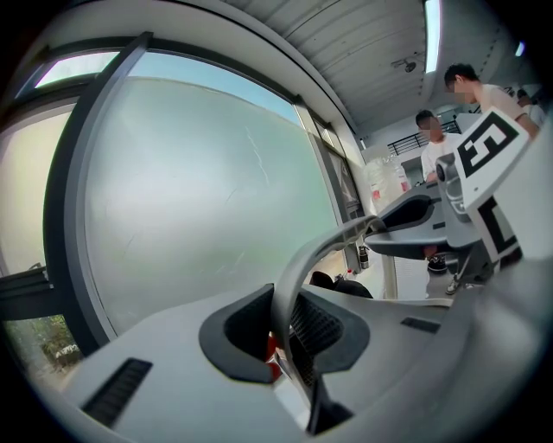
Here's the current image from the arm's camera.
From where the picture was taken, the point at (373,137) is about 2974 millimeters away.
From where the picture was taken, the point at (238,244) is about 522 millimeters away.
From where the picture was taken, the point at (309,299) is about 73 millimeters away.
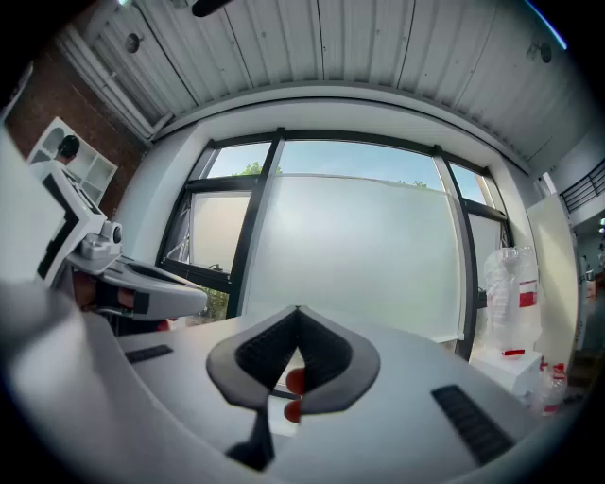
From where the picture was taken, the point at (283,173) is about 1178 millimeters away.
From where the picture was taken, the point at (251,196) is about 1011 millimeters away.
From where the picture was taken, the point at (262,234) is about 1034 millimeters away.
